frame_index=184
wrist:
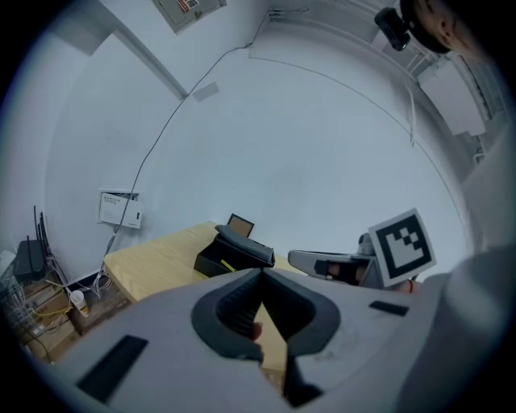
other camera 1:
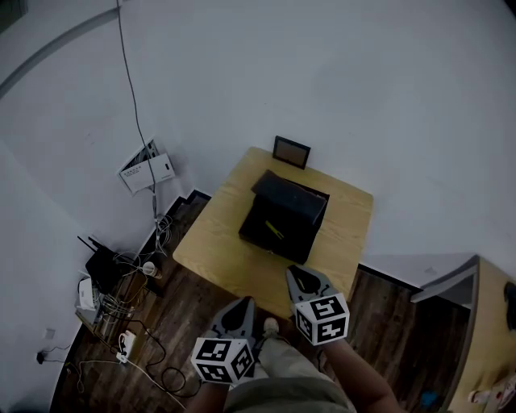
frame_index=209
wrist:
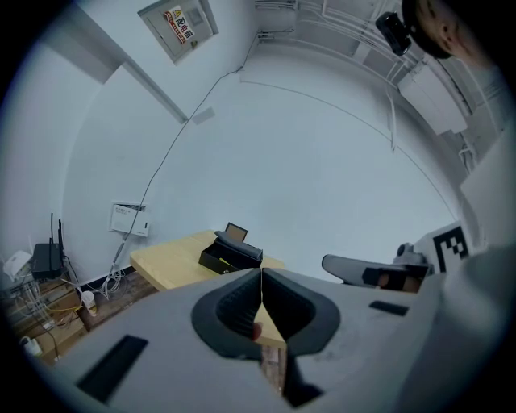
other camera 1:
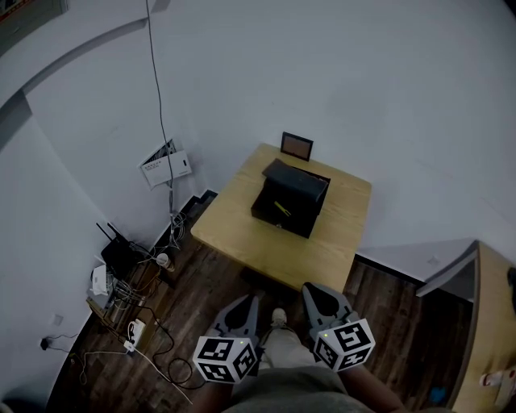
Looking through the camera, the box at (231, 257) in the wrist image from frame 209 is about twenty-one inches away.
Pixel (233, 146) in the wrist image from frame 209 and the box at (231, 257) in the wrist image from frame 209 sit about thirty inches from each other.
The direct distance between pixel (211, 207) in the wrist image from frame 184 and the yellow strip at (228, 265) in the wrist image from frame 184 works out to seventeen inches.
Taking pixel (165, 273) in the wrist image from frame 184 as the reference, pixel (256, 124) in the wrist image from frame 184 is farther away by seventeen inches.
